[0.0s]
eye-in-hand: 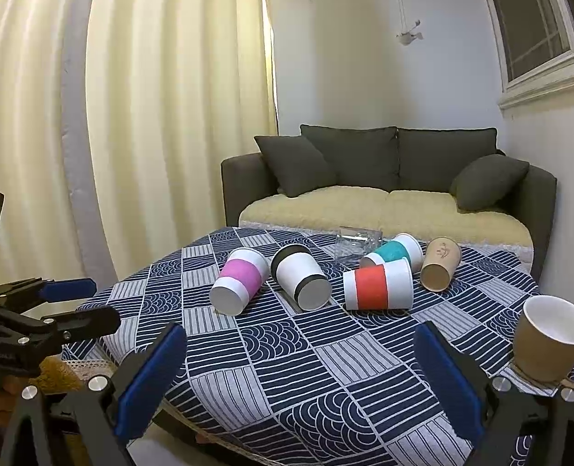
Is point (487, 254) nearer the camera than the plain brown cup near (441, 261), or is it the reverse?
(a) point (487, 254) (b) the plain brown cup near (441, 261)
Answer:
(b)
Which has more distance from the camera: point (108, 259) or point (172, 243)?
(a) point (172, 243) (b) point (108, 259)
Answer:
(a)
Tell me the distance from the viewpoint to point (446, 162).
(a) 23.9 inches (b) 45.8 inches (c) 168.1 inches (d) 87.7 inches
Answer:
(b)
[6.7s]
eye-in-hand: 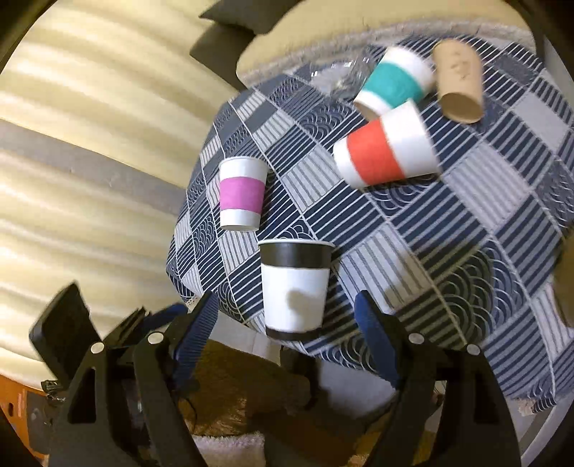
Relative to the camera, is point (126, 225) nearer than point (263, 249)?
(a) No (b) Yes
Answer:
(a)
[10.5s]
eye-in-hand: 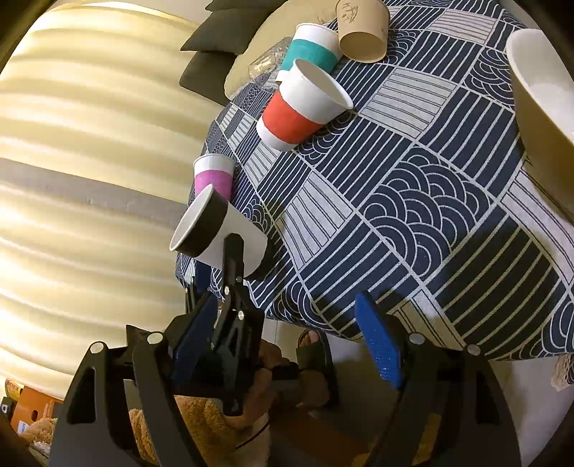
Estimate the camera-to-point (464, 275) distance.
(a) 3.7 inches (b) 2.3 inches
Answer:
(a)
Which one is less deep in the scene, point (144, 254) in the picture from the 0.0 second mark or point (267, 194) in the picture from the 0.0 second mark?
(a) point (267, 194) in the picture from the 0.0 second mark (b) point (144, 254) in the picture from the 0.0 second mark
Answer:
(b)
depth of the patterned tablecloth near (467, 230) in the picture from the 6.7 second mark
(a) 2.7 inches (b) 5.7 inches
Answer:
(b)
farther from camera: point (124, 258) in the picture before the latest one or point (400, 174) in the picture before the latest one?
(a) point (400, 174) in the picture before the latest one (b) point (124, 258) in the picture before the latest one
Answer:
(b)
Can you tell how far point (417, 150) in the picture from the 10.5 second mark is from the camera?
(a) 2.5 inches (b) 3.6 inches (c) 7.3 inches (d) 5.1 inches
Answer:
(d)
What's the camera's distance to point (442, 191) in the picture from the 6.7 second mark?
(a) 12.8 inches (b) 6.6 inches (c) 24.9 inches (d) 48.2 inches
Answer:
(b)
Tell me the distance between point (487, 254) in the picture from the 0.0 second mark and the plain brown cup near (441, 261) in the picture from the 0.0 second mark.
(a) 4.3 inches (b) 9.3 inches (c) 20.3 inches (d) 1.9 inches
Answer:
(b)
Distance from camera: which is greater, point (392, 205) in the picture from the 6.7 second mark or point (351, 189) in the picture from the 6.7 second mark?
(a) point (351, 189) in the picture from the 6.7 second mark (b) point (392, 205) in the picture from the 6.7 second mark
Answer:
(a)
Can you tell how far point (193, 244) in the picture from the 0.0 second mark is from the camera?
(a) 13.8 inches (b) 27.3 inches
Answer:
(b)
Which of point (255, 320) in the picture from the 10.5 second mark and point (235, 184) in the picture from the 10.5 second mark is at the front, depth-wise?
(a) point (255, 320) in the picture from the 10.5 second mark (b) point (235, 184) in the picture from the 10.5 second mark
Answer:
(a)
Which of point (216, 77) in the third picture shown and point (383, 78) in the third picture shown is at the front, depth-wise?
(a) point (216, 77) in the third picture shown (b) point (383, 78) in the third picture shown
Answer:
(b)
